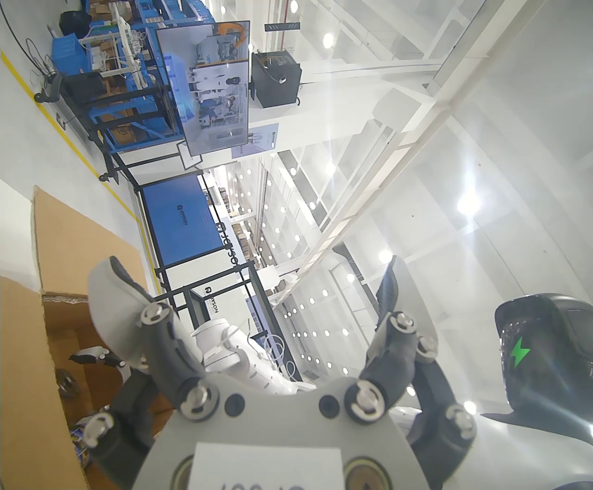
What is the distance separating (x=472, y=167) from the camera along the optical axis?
383.9 cm

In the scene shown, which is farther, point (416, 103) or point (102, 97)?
point (416, 103)

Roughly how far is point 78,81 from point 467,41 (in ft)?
16.52

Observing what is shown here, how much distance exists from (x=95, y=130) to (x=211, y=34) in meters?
1.60

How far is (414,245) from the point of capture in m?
4.74

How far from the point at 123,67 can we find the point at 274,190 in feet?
13.86

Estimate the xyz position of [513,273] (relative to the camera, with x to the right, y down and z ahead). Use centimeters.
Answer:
(411.7, 43.1, 371.0)

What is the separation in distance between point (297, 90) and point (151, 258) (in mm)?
3346

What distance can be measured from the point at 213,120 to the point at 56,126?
4.755ft

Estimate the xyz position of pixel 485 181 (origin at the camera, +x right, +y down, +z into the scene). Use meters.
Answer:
(3.606, -1.205, 3.743)

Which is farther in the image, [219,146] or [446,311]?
[446,311]

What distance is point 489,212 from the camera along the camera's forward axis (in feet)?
12.48

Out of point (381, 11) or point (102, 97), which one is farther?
point (381, 11)

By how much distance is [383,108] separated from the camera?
4.01m

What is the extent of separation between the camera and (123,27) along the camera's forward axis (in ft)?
6.82

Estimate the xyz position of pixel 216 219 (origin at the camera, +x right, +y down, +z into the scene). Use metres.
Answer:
(-1.205, -0.530, 3.961)

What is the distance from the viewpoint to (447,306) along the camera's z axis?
175.76 inches

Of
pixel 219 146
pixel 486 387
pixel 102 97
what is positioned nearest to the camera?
pixel 102 97

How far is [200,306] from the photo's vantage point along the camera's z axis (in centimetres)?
122.6

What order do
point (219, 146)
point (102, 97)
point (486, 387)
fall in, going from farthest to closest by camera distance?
point (486, 387)
point (219, 146)
point (102, 97)

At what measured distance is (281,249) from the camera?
21.514ft

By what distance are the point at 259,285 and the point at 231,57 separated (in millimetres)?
2200

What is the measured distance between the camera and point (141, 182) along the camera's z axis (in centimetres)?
355.3
